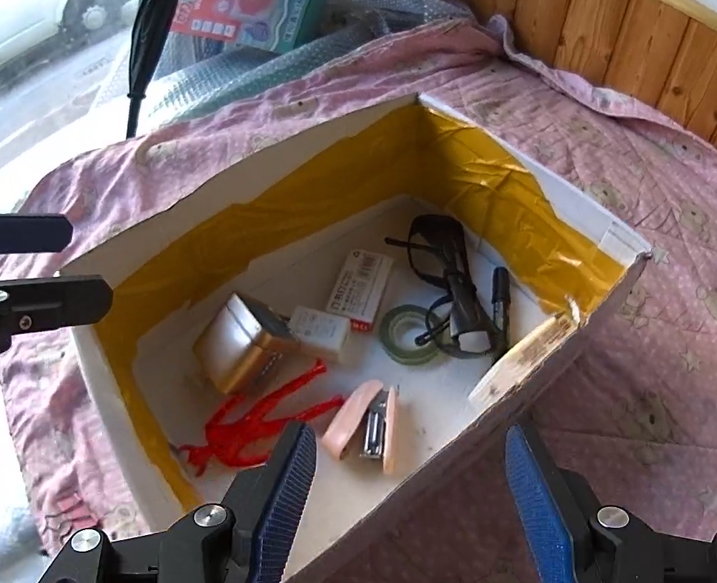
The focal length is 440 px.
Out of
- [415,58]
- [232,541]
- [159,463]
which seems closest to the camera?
[232,541]

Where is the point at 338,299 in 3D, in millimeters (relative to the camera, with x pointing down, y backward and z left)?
(6, -343, 16)

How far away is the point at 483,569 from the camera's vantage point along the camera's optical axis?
0.230m

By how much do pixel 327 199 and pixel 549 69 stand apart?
465mm

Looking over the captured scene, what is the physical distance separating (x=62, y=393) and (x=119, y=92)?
23.61 inches

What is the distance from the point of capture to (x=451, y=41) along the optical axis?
56.6 cm

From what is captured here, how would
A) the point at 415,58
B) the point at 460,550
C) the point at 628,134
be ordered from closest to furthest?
the point at 460,550 → the point at 628,134 → the point at 415,58

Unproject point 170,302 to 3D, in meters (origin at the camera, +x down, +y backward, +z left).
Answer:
(0.007, -0.318, 0.145)

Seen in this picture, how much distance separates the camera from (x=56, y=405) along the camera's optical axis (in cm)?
29.5

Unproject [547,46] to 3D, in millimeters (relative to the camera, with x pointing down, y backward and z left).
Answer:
(-397, -576, -288)

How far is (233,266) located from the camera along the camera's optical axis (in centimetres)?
34.0

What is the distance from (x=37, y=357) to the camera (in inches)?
12.95

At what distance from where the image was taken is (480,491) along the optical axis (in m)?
0.264

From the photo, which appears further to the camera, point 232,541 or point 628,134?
point 628,134

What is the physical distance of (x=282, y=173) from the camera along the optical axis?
0.316m

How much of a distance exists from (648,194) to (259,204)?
42.6 centimetres

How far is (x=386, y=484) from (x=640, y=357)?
0.237 meters

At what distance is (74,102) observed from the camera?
2.664m

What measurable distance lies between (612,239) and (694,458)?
0.196m

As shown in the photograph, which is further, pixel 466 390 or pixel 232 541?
pixel 466 390

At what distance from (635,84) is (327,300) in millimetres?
533

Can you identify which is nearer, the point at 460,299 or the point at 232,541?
the point at 232,541

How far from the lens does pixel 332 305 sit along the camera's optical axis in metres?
0.340
